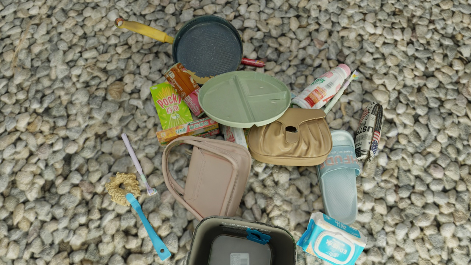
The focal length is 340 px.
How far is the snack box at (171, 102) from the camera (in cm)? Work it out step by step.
Edge pixels: (164, 82), (178, 125)
Physical size across the view ≈ 12.5 cm
Size in pixels = sqrt((178 - 164)^2 + (125 - 82)^2) = 45 px
Distance from the camera = focal length * physical size / size in pixels = 340 * 12.5 / 45 = 94.4 cm
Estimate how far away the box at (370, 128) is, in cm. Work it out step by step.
Edge pixels: (375, 102), (362, 159)
Physical size across the view ≈ 15.3 cm
Size in pixels = sqrt((375 - 362)^2 + (159 - 102)^2) = 58 px
Distance from the camera = focal length * physical size / size in pixels = 340 * 15.3 / 58 = 89.7 cm
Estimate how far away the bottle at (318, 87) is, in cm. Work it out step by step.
Edge pixels: (300, 107), (349, 67)
Physical size across the view ≈ 17.3 cm
Size in pixels = sqrt((349 - 300)^2 + (107 - 67)^2) = 63 px
Distance from the camera = focal length * physical size / size in pixels = 340 * 17.3 / 63 = 93.4 cm
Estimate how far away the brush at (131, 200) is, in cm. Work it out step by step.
Edge pixels: (118, 172), (162, 260)
Physical size across the view ≈ 24.0 cm
Size in pixels = sqrt((162 - 118)^2 + (260 - 172)^2) = 98 px
Distance from the camera = focal length * physical size / size in pixels = 340 * 24.0 / 98 = 83.3 cm
